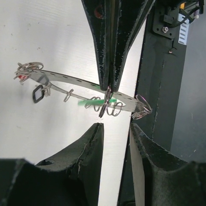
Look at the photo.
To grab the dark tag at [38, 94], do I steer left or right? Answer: Left.
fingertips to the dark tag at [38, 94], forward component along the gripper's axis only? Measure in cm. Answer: 15.4 centimetres.
